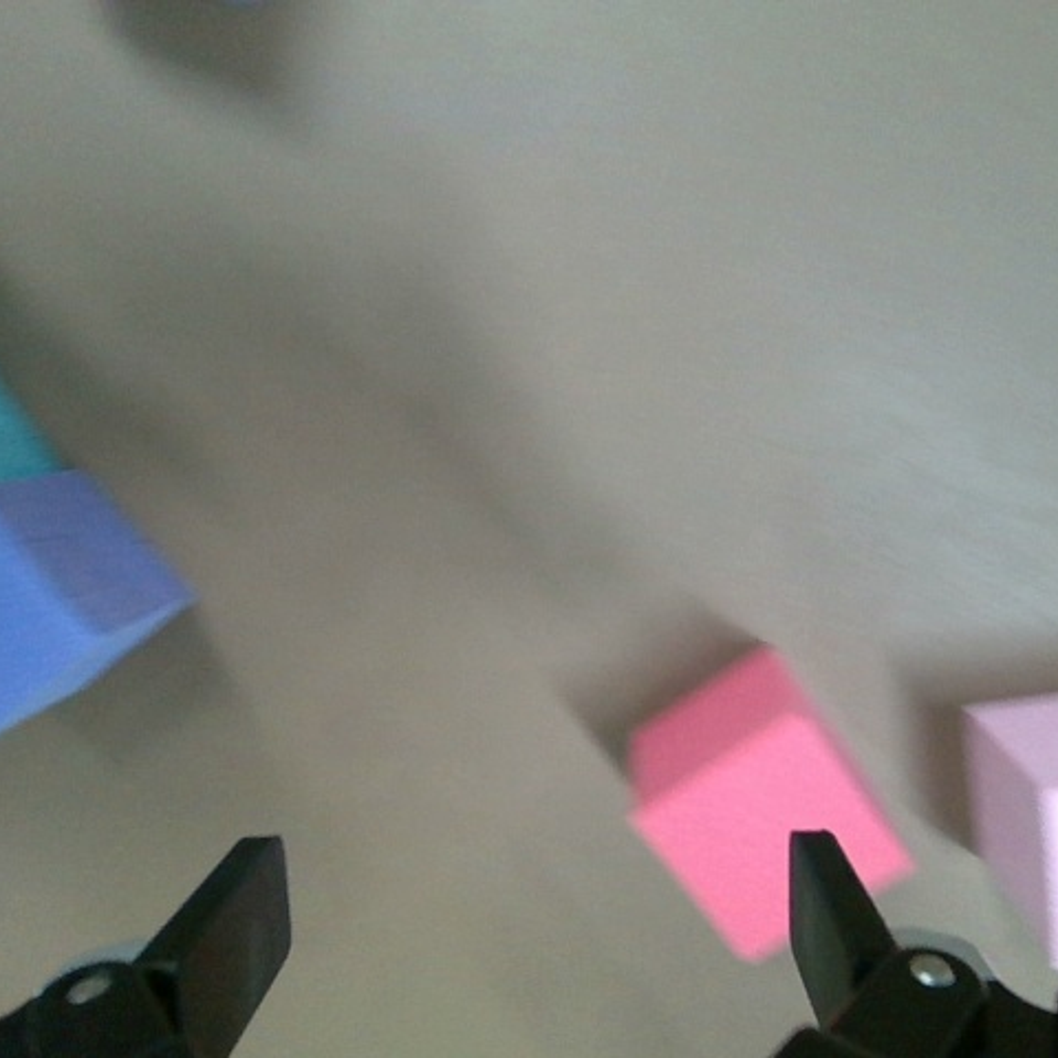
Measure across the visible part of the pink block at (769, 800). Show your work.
Physical size ~ 6.2 cm
Edges: (667, 866), (842, 755)
Size in the image = sqrt((842 - 667)**2 + (866 - 755)**2) = 207 px
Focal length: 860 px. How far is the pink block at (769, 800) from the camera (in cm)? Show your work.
Distance = focal length * physical size / size in the image = 860 * 6.2 / 207 = 25.8 cm
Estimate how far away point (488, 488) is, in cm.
29.5
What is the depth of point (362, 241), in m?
0.281
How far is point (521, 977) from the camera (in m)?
0.334
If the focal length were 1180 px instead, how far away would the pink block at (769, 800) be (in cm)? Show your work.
Distance = focal length * physical size / size in the image = 1180 * 6.2 / 207 = 35.3 cm
